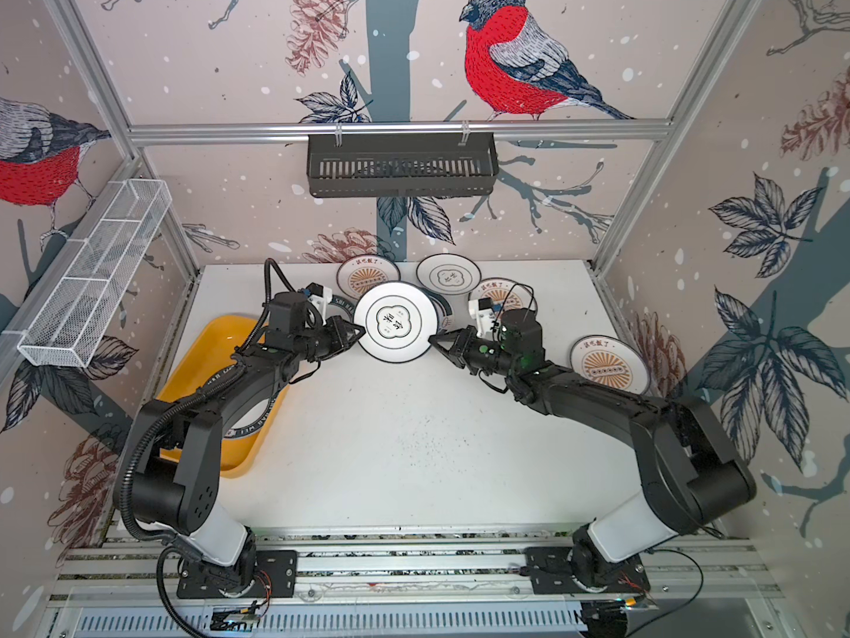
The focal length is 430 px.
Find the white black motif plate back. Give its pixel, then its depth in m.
(442, 273), 1.199 m
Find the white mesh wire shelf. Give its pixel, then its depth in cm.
(72, 320), 71.9 cm
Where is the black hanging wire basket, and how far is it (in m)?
(338, 164), 0.952 m
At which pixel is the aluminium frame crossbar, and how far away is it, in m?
(333, 130), 0.911 m
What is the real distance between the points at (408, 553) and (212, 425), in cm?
50.8
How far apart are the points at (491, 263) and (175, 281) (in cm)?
90.1
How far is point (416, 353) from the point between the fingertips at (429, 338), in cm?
4.1
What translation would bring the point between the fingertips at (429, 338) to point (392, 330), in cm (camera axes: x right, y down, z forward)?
-7.6, -1.6, 1.3
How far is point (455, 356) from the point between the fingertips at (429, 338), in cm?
9.7
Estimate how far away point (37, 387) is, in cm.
72.0
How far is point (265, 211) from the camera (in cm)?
112.5
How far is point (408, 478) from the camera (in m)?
0.858
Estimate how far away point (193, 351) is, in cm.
97.2
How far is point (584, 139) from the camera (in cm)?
99.1
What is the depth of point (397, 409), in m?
0.956
